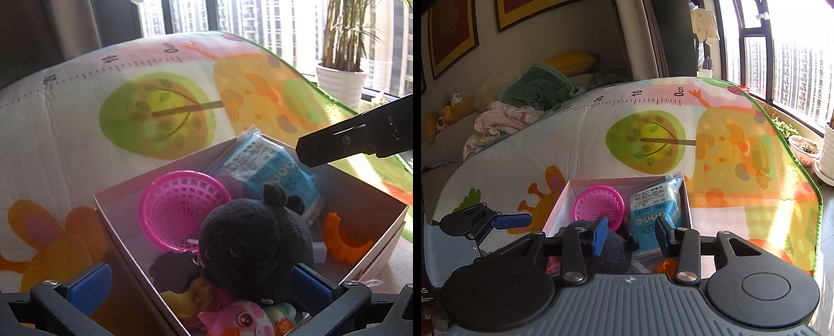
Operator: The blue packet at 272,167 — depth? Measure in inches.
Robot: The camera is separated from the blue packet at 272,167 by 10.2 in.
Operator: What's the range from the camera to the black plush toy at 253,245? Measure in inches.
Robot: Relative to the camera, the black plush toy at 253,245 sits at a depth of 6.4 in.
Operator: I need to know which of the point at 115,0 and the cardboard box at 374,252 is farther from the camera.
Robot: Comparing how far the point at 115,0 and the cardboard box at 374,252 are from the camera, the farther is the point at 115,0.
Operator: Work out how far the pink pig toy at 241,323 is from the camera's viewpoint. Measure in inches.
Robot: Along the camera's viewing axis, the pink pig toy at 241,323 is 6.0 in out.
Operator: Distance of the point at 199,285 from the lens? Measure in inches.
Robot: From the viewpoint of this photo, the point at 199,285 is 7.1 in away.
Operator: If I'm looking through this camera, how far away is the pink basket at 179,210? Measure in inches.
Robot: The distance between the lens and the pink basket at 179,210 is 9.7 in.
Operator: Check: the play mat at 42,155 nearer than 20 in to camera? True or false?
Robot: true
